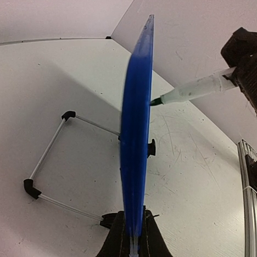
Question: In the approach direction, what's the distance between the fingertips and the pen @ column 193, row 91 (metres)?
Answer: 0.020

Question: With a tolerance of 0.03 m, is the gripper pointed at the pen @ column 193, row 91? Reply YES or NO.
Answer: NO

